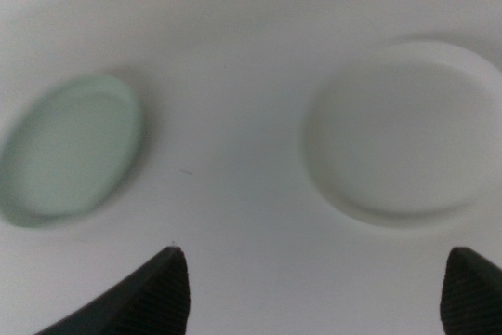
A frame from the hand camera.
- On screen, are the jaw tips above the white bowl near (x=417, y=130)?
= no
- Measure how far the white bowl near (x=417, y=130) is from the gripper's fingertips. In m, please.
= 0.283
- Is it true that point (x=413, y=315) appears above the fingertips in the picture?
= no
